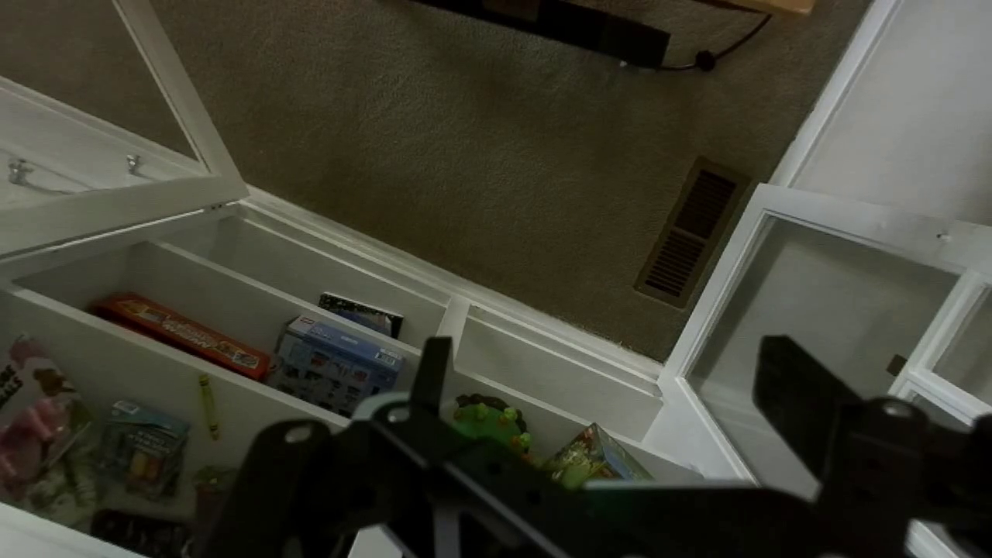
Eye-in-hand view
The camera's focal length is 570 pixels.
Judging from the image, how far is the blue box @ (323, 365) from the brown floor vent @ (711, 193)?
~876 mm.
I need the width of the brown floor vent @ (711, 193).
~125 mm.
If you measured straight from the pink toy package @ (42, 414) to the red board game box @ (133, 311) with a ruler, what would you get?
~299 mm.
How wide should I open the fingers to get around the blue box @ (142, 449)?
~103 mm.
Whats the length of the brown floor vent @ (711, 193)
~321 mm.
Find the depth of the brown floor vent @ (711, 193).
~1242 mm.
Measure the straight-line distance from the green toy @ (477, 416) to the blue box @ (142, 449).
~469 mm.
